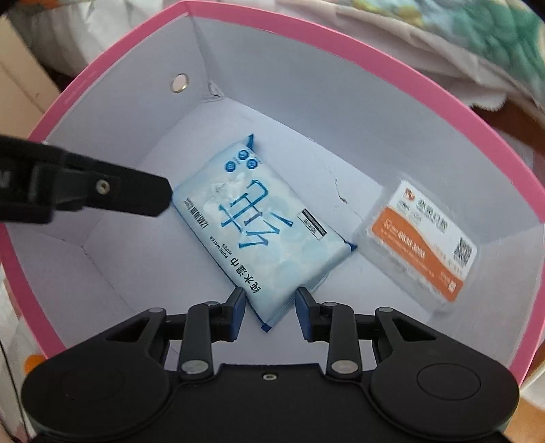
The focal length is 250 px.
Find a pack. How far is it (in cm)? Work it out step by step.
Location: (259, 225)
Opposite edges: (217, 264), (294, 192)
Size in the image = √((294 - 217)² + (264 - 192)²) = 105 px
Actual size ≈ 7.6 cm
Distance = focal length × actual size / size in the image = 250 × 7.6 / 105 = 18.1 cm
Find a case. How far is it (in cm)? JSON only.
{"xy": [426, 242], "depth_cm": 15.5}
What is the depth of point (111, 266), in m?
0.194
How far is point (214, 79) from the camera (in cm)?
22.4
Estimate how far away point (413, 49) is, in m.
0.131
